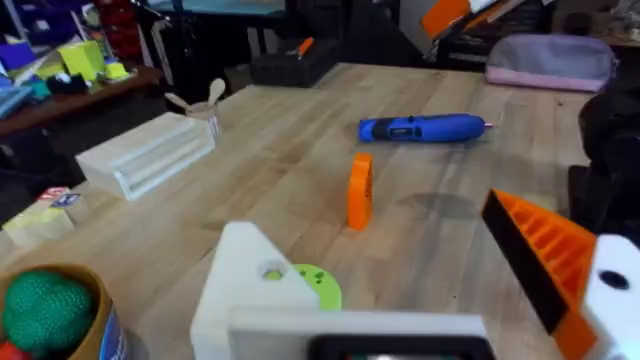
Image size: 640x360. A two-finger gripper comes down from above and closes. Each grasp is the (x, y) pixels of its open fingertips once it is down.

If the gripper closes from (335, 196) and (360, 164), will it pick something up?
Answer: No

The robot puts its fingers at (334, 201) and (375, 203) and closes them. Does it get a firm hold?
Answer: No

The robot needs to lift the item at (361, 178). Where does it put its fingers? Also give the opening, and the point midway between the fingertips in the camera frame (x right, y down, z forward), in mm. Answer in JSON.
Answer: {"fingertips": [[345, 180], [377, 186]], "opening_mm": 43, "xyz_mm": [54, 0, 451]}

